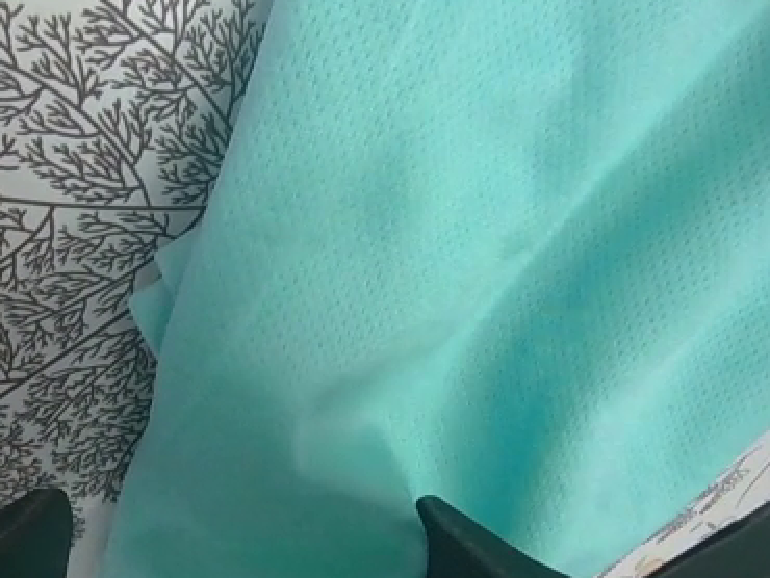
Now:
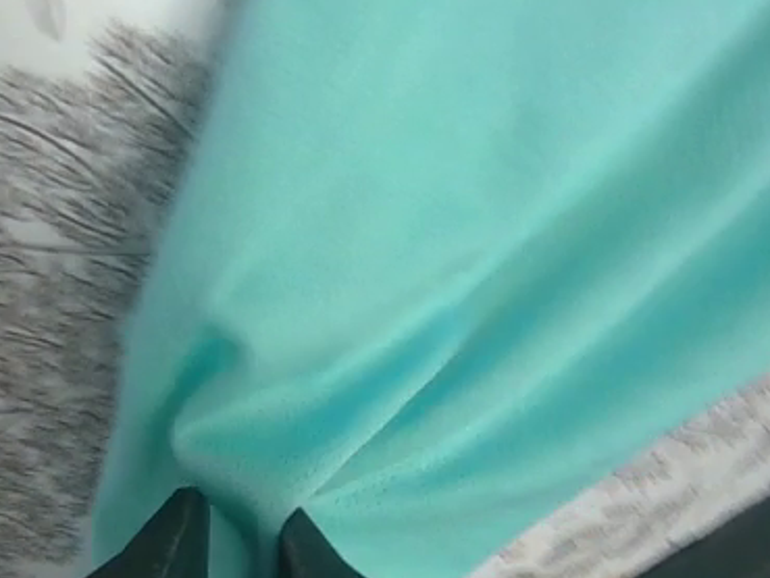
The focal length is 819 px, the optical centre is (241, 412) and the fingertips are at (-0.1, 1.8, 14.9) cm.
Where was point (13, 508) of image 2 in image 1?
[10, 486]
